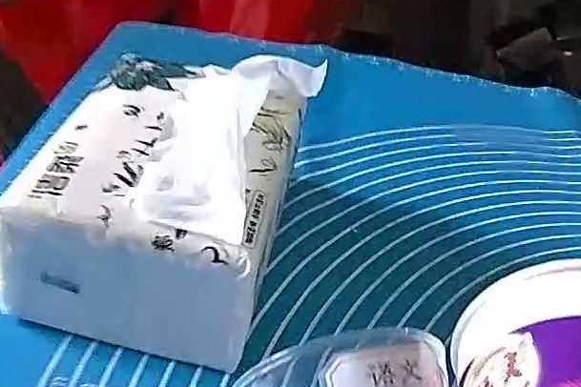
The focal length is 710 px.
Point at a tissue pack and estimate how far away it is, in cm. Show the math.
Position in the image: (97, 253)
Edges: (35, 155), (275, 224)
Size in pixels = sqrt((275 - 35)^2 + (224 - 155)^2) = 250 px
Physical size: about 8.3 cm
Depth = focal length * physical size / size in pixels = 710 * 8.3 / 250 = 23.6 cm
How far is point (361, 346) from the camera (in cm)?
16.7
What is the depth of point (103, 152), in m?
0.233
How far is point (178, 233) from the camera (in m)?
0.209
